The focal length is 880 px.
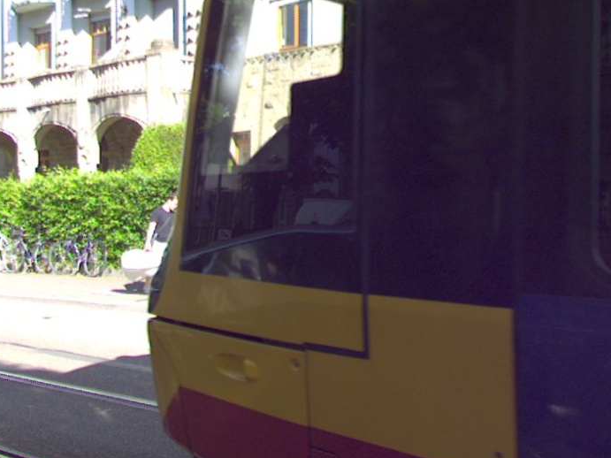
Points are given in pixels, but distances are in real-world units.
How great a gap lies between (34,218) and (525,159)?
58.8 feet

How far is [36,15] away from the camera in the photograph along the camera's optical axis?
2902 cm

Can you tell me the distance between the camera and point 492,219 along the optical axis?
271 cm

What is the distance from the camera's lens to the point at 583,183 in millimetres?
2500

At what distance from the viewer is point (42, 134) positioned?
26337 mm

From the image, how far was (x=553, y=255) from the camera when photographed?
2.53 metres

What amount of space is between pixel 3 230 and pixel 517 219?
2207cm

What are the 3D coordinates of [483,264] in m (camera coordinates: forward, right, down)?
(2.81, 0.57, 0.11)

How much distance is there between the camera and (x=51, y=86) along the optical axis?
2559cm

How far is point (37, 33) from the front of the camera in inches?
1161

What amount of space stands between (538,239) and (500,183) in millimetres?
220

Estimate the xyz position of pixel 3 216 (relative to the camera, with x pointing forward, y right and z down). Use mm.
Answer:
(22779, -7785, -349)

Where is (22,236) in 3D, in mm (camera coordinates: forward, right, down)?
(19679, -6276, 139)

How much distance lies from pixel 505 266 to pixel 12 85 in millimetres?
26564

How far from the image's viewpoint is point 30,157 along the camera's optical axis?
26.7 meters

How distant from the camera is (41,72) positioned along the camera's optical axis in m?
26.7

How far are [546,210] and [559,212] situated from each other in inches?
1.6
